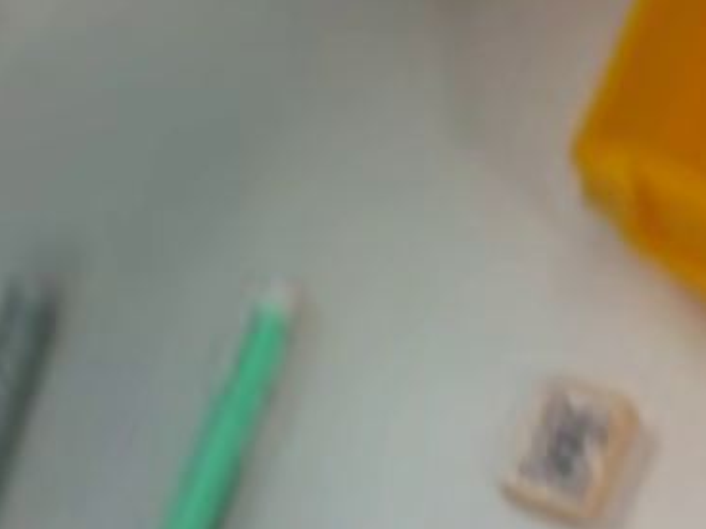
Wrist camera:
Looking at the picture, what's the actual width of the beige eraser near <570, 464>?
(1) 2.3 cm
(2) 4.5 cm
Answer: 1
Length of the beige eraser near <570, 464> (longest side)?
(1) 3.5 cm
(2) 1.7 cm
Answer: 1
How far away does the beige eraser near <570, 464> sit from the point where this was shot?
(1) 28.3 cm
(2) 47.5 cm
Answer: 1
